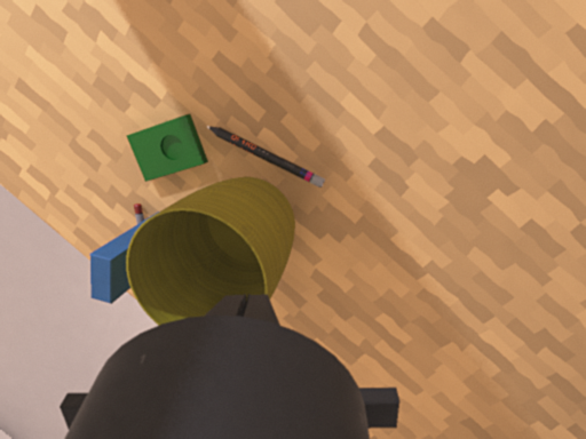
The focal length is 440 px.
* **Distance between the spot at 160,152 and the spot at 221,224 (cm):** 8
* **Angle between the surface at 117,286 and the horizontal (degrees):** 89
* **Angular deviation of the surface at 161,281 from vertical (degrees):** 1
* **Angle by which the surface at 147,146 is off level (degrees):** 0
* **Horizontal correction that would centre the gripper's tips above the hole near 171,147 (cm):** 13
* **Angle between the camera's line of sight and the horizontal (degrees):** 66
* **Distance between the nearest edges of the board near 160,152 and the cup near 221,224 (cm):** 2
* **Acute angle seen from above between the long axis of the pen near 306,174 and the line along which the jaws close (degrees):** 25
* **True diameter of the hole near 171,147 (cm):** 2
